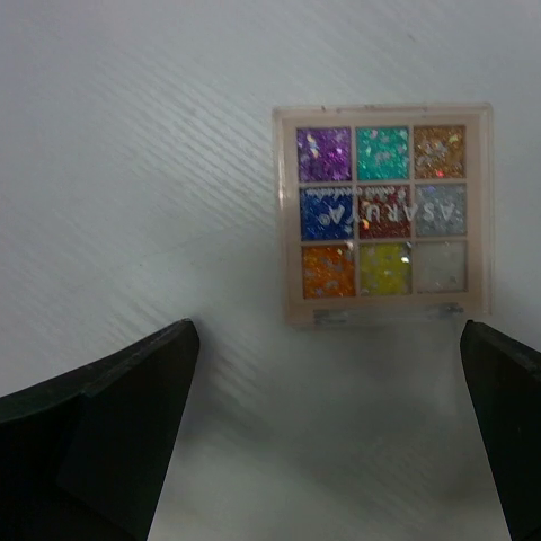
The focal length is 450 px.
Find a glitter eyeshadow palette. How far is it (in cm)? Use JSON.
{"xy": [387, 197], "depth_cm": 15.1}
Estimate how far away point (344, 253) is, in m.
0.151
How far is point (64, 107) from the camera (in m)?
0.144
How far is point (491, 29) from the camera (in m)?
0.150
